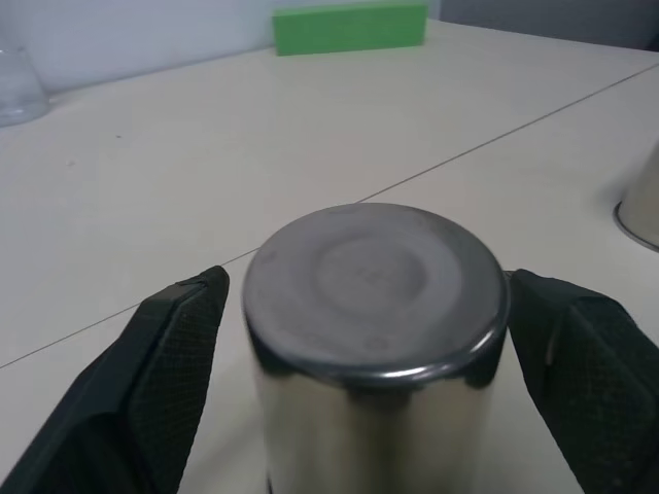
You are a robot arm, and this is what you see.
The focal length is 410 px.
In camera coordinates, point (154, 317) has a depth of 7.0 cm.
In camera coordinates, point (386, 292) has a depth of 7.0 cm.
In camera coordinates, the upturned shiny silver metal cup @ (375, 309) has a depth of 6.8 cm.
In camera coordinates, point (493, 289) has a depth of 7.1 cm.
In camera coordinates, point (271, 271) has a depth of 7.5 cm.
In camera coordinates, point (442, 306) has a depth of 6.8 cm.
